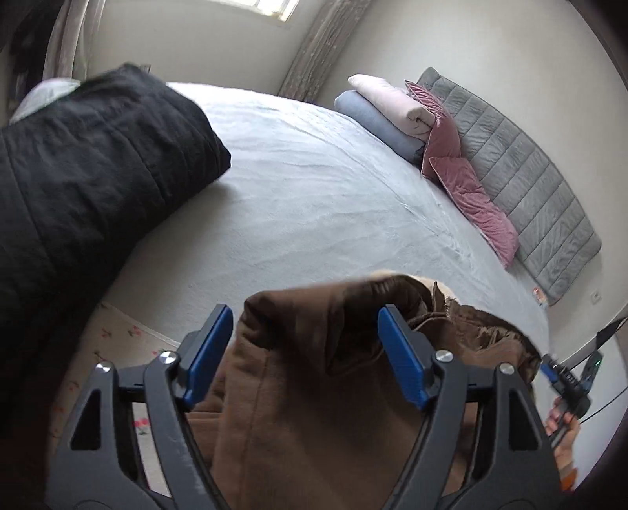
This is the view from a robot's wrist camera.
depth at the point at x=116, y=153: 18 cm
the point at x=261, y=270 depth: 29 cm
closer one (the point at x=180, y=56, the point at x=367, y=444): the point at x=367, y=444
d_depth(the point at x=356, y=158, the point at x=203, y=150): 47 cm
the point at x=190, y=133 depth value: 27 cm
